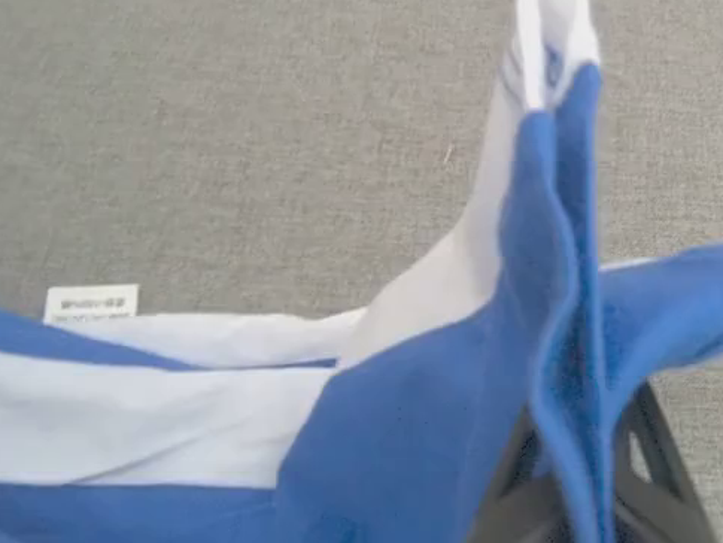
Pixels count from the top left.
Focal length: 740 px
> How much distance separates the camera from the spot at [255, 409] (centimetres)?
19.7cm
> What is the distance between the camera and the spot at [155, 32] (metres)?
0.303m
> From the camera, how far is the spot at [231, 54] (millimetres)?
290mm
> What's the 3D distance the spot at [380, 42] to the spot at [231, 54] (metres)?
0.053m
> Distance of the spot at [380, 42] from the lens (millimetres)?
282mm
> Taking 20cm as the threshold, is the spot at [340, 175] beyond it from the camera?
yep
